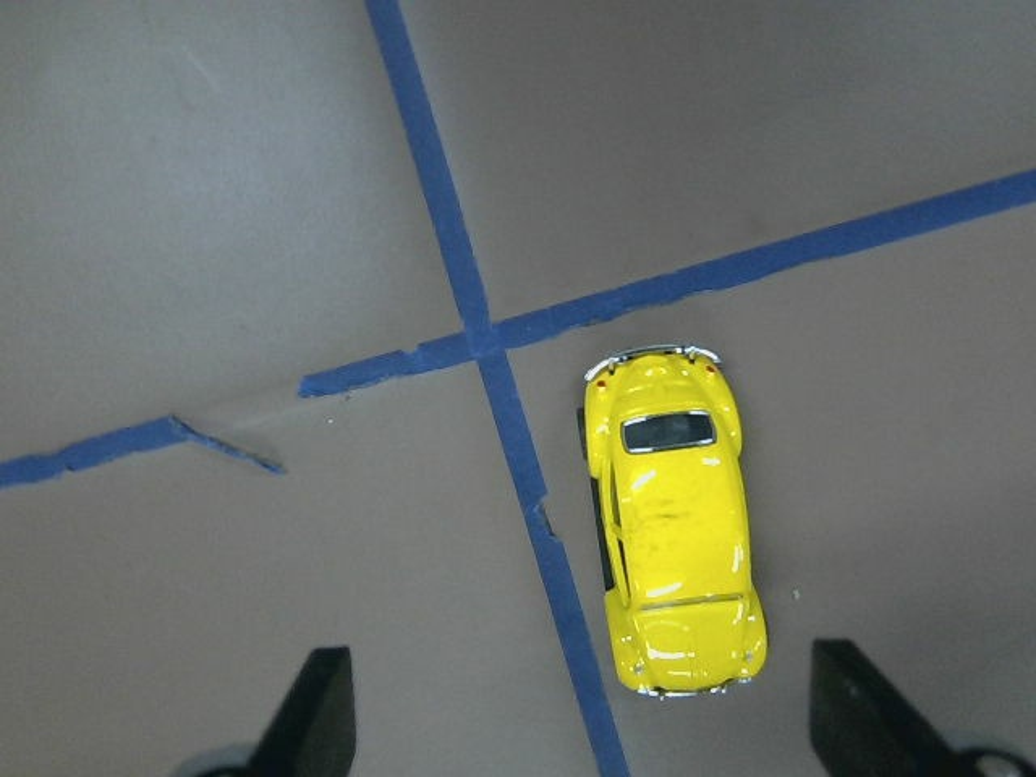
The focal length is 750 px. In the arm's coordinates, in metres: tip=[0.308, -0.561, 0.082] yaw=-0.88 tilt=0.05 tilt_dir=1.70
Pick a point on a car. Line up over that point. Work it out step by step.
Car: pixel (659, 421)
Spot straight below the gripper: (570, 547)
Error right in the picture ≈ 0.026 m
Error up in the picture ≈ 0.045 m
Picture right, in the arm's axes = (cos(yaw), sin(yaw)) = (cos(-0.88), sin(-0.88)) = (0.637, -0.771)
Picture up, in the arm's axes = (-sin(yaw), cos(yaw)) = (0.771, 0.637)
Move = error right × picture right + error up × picture up = 0.026 × (0.637, -0.771) + 0.045 × (0.771, 0.637) = (0.051, 0.009) m
Goal = tip + move = (0.308, -0.561) + (0.051, 0.009) = (0.359, -0.552) m
Length of the move = √(0.051² + 0.009²) = 0.052 m
Lined up already (within 0.02 m)? 0.052 ≥ 0.02, so no
